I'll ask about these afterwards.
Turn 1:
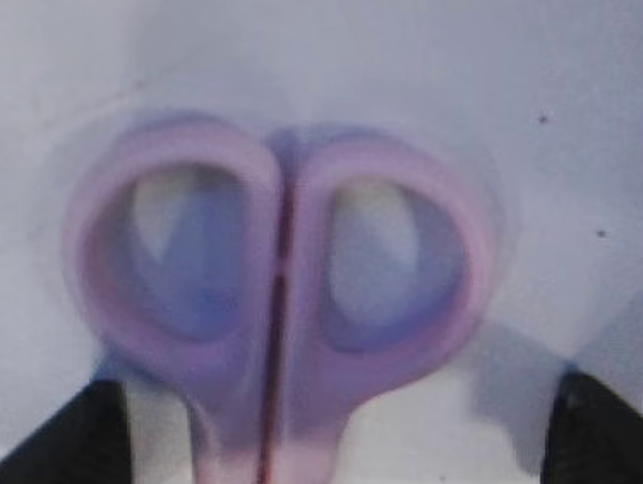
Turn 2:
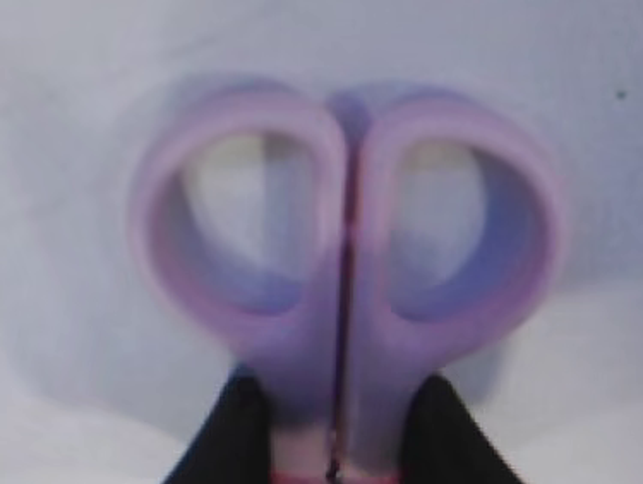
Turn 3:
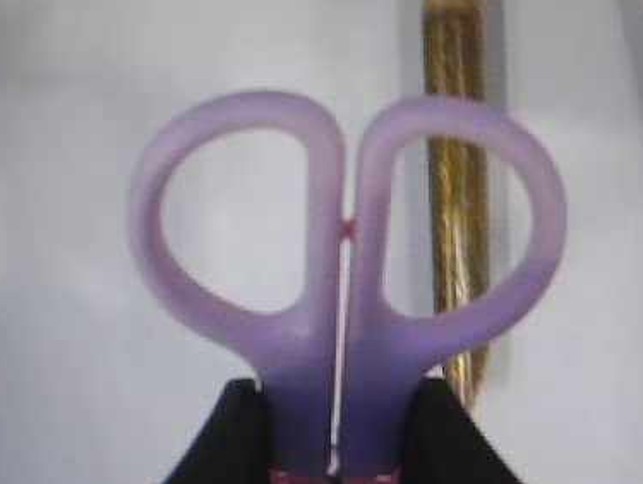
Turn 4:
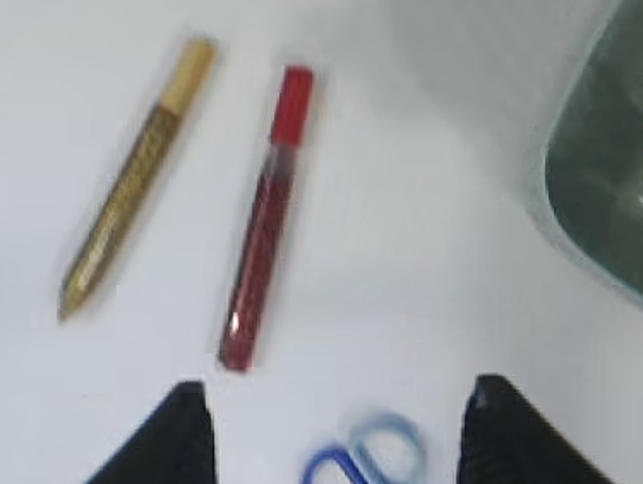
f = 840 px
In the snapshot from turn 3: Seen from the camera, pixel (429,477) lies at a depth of 92 mm.
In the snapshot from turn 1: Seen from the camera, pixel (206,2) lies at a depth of 93 mm.
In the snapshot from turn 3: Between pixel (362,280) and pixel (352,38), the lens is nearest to pixel (362,280).
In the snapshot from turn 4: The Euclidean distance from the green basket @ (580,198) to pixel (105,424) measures 214 mm.
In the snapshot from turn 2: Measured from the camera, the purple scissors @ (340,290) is 105 mm away.
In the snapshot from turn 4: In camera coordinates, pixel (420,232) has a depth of 345 mm.
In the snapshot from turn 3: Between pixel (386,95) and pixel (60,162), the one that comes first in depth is pixel (386,95).
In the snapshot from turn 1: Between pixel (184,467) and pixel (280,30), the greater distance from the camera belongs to pixel (184,467).
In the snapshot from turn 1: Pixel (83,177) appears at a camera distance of 102 mm.
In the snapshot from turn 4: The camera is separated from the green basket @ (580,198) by 337 mm.
